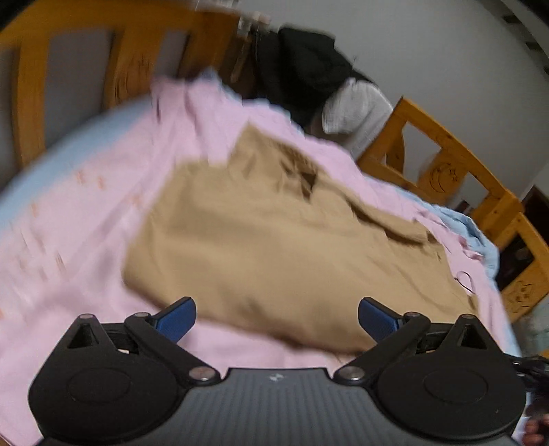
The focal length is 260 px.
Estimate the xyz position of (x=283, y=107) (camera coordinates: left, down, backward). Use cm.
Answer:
(-1.7, -45.8, -84.5)

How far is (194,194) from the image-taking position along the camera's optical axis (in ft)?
0.849

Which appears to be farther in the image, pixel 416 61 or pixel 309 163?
pixel 416 61

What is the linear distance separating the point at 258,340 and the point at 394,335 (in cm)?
15.2

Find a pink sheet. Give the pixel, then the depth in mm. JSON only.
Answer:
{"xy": [85, 212], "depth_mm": 210}

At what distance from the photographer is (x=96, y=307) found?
159 millimetres

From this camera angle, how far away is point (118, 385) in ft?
0.149

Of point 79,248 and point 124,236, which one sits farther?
point 124,236

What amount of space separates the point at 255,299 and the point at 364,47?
2265 mm

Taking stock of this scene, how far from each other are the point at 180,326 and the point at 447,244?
0.695 meters

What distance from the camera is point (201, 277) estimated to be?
0.664ft

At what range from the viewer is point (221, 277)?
0.694 feet

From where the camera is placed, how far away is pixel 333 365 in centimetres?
21.1

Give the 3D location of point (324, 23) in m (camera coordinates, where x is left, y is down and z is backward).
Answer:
(-0.383, -1.745, -1.550)

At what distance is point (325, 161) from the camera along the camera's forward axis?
1.764 feet

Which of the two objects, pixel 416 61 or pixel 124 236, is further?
pixel 416 61

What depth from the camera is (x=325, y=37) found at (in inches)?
28.95

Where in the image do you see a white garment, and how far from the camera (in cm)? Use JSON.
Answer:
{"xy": [357, 109], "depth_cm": 92.5}

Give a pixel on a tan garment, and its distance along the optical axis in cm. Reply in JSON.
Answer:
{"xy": [274, 240], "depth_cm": 23.8}

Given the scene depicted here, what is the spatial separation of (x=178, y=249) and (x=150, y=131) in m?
0.249
